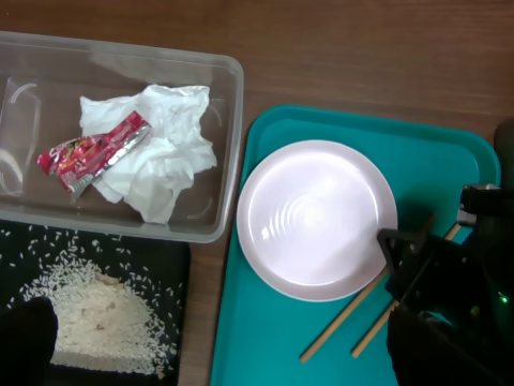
Q: can u tell if the plate at (316,205) is left or right of gripper
A. left B. right
A: B. right
Q: How much space is there between your fingertips and the black tray at (156,255)?
A. 21 centimetres B. 34 centimetres
A: B. 34 centimetres
Q: How far left/right must the TCP travel to sit in line with the white tissue at (148,178)?
A. left by 9 centimetres B. right by 9 centimetres
A: A. left by 9 centimetres
Q: What about the red wrapper at (84,157), within 20 centimetres of the jaw tips?
A. No B. Yes
A: A. No
